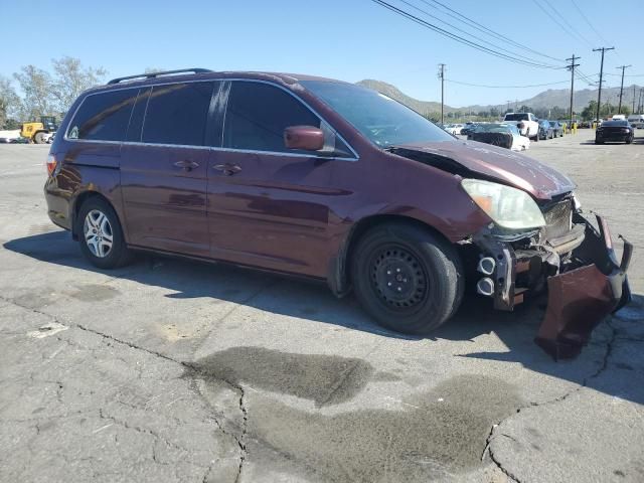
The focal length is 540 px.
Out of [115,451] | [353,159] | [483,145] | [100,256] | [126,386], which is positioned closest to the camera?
[115,451]

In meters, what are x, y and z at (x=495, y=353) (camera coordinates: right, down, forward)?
(1.16, 0.75, 3.58)

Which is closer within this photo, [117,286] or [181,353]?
[181,353]

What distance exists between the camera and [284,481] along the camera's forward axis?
2.38 meters

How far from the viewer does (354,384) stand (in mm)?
3225

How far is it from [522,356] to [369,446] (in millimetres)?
1438

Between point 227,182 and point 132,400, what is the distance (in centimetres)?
200

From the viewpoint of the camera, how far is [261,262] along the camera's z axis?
4.44 metres

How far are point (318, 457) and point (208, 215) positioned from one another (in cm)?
263

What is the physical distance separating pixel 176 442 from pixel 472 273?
2.21 meters

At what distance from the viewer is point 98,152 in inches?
218

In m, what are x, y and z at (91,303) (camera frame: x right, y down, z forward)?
(-2.06, 0.55, 4.78)

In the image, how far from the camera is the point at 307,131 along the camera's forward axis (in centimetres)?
381

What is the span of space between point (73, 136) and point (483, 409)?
5.12m

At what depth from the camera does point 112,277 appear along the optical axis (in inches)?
219

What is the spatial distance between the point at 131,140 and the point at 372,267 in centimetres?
289

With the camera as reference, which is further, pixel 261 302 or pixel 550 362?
pixel 261 302

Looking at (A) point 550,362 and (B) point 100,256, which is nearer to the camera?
(A) point 550,362

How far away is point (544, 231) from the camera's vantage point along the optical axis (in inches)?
147

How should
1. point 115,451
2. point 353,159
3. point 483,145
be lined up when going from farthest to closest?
point 483,145
point 353,159
point 115,451

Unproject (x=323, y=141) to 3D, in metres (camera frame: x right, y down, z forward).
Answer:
(0.01, -0.73, 3.91)

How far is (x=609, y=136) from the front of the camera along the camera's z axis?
31375 mm

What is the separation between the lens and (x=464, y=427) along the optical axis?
9.08ft
